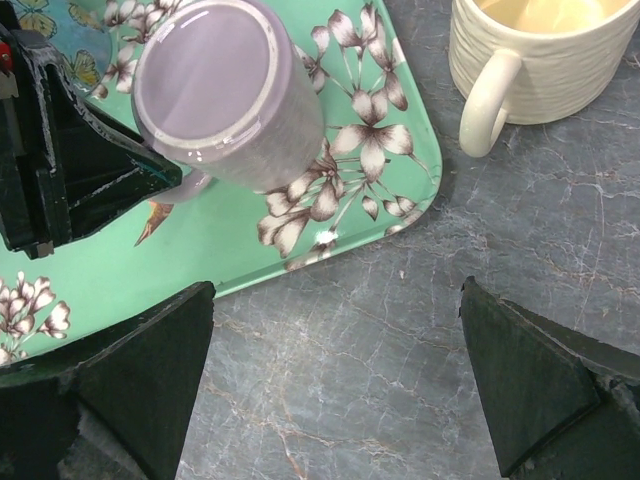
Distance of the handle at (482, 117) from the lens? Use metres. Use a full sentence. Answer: The estimated depth of the handle at (482, 117) from the camera is 0.215 metres.
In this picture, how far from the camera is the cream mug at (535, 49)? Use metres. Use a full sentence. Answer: The distance from the camera to the cream mug at (535, 49) comes out to 0.203 metres.
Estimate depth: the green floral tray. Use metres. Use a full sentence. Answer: Along the camera's viewing axis, the green floral tray is 0.360 metres out.
